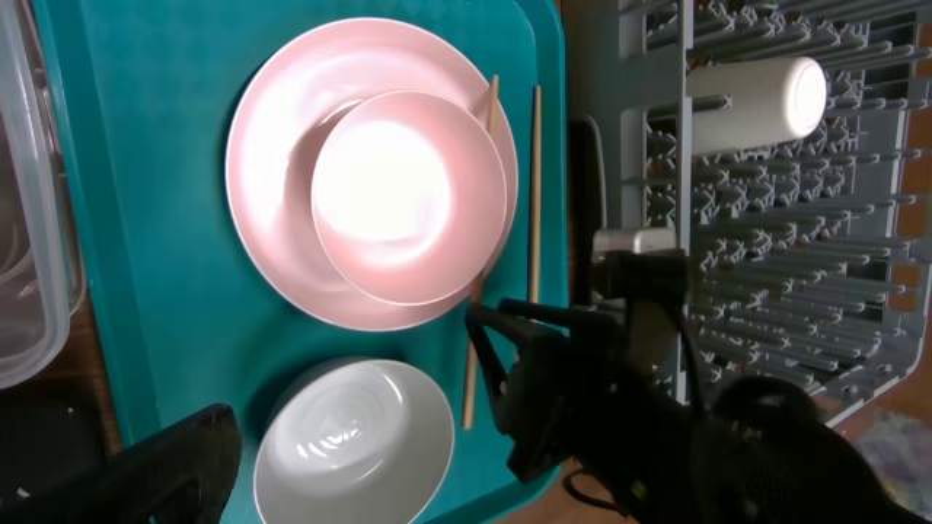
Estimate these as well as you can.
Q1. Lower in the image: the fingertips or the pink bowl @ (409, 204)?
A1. the fingertips

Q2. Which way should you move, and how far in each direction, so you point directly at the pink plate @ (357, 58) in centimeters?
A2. left by 6.5, then up by 5.8

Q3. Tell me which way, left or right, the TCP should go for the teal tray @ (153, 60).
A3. left

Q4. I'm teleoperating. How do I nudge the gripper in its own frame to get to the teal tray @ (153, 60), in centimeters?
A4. left by 15.9, then up by 6.0, then forward by 18.7

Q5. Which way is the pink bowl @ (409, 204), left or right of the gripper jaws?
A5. left

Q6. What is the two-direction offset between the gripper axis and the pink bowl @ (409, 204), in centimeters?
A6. left by 3.8, then down by 3.0

